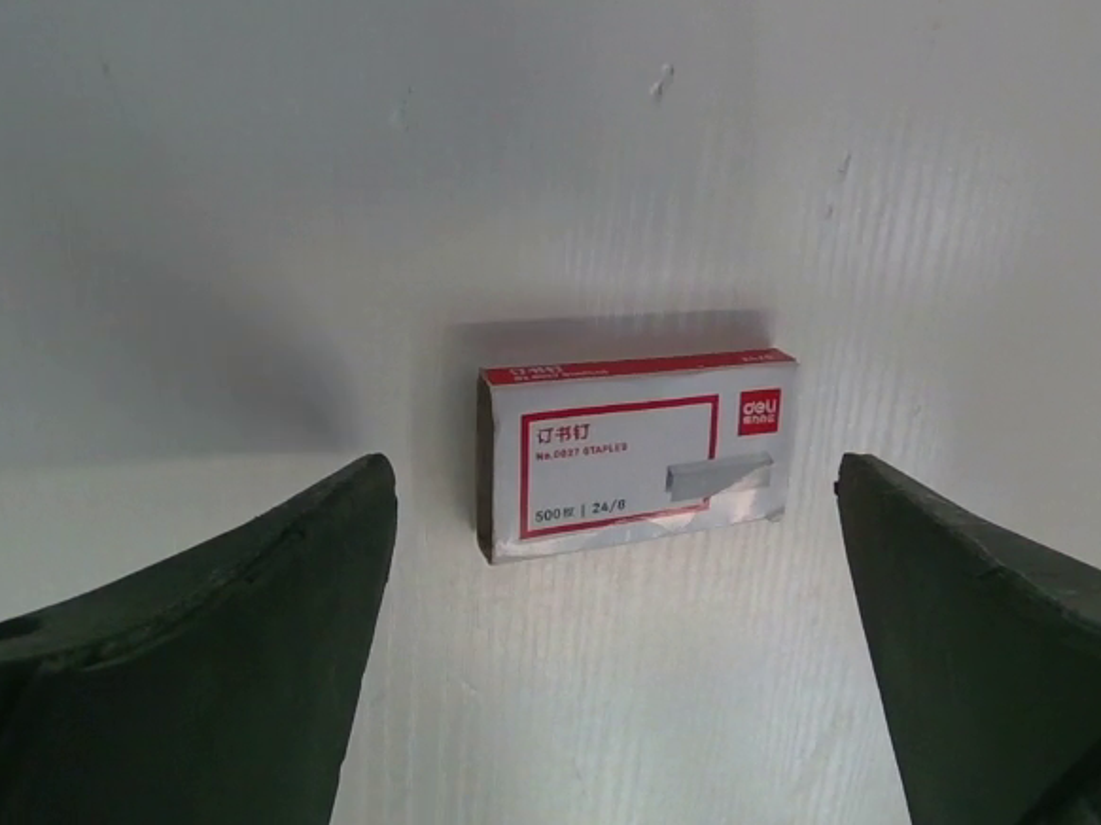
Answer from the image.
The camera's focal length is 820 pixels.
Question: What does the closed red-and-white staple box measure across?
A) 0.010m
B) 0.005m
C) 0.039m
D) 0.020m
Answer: C

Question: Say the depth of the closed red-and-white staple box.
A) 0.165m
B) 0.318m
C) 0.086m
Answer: A

